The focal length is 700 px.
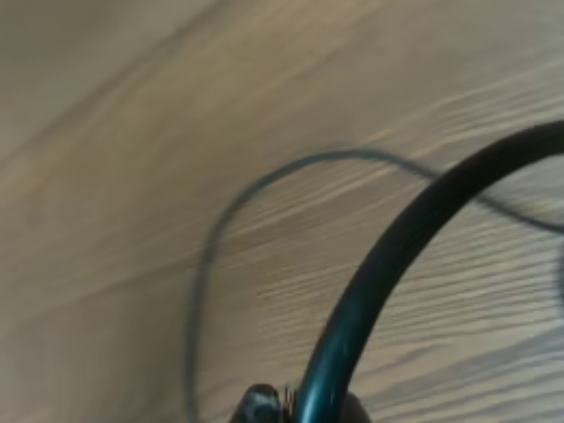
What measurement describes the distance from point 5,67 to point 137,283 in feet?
0.65

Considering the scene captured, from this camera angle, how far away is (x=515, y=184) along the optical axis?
0.34 metres

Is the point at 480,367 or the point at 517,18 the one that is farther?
the point at 480,367

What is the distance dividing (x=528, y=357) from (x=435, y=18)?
18.1 cm

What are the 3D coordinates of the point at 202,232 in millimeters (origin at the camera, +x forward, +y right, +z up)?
(518, -57, -14)

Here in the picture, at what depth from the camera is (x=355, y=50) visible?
16.02 inches

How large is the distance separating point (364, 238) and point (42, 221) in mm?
398

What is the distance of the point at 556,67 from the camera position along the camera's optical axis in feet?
1.05

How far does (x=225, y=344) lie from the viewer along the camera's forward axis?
1.661 ft

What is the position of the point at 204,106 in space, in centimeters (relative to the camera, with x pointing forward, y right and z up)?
(51.1, -5.6, 7.7)

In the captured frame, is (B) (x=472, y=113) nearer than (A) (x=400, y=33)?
Yes

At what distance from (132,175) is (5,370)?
0.32 m

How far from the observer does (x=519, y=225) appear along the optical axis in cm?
34.1

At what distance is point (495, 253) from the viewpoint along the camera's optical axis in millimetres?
350

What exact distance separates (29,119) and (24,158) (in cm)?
7.1

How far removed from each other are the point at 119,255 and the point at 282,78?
23.4 cm

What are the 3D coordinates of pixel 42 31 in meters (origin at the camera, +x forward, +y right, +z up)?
(0.493, -0.167, 0.127)

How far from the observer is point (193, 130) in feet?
1.71

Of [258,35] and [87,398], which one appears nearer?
[258,35]

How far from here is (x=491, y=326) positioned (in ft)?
1.17

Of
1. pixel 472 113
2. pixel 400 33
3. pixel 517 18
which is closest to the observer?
pixel 517 18

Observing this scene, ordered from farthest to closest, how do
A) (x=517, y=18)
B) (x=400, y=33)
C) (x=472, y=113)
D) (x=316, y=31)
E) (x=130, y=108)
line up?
1. (x=130, y=108)
2. (x=316, y=31)
3. (x=400, y=33)
4. (x=472, y=113)
5. (x=517, y=18)

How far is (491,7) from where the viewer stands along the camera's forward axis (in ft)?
1.13
